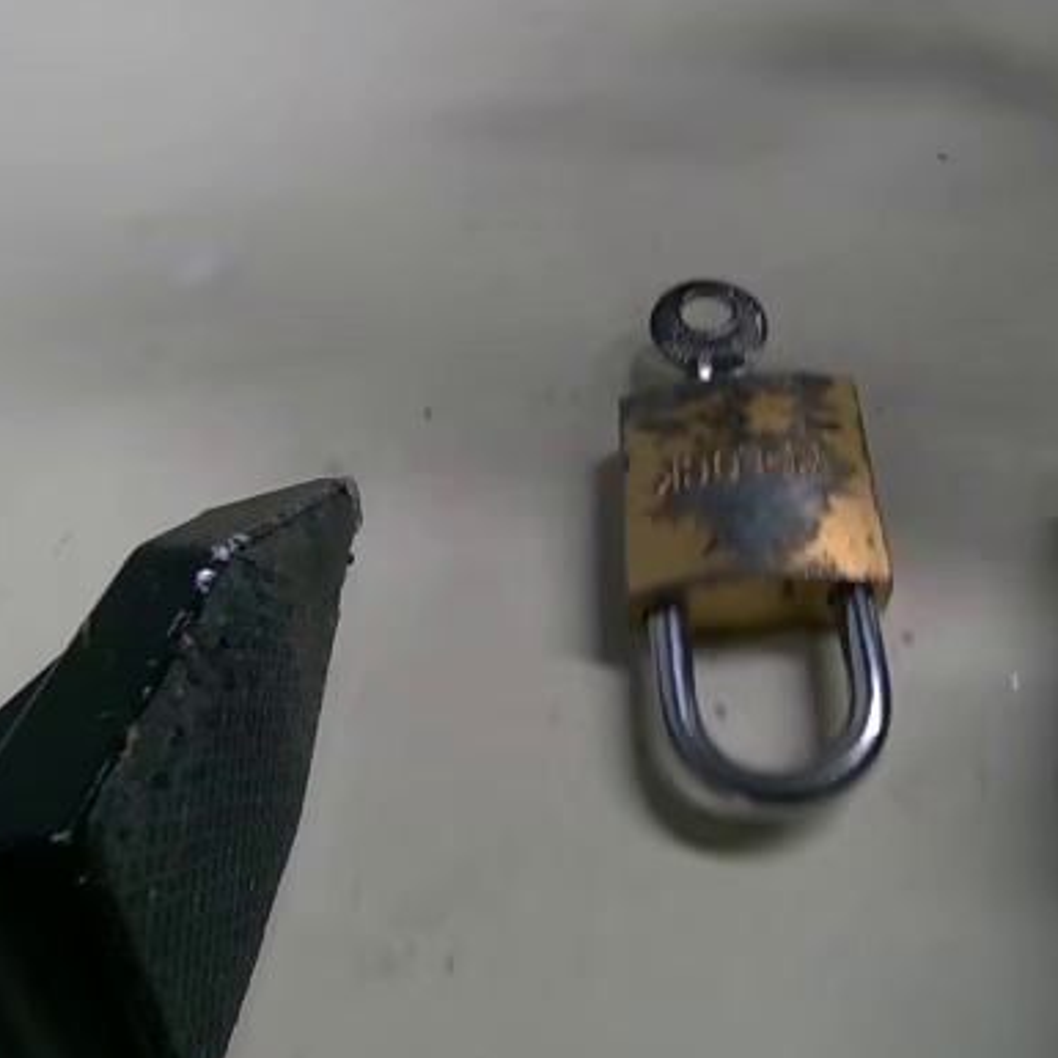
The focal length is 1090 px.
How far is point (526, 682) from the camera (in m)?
0.10
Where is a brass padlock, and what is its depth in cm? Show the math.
Location: (748, 471)
Edge pixels: (628, 547), (884, 537)
Size in the image = sqrt((884 - 628)^2 + (547 - 537)^2) = 256 px
Physical size ≈ 2.1 cm
Depth = focal length * physical size / size in the image = 1090 * 2.1 / 256 = 8.9 cm
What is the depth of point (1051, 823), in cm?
8.5
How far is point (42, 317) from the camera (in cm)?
12.6
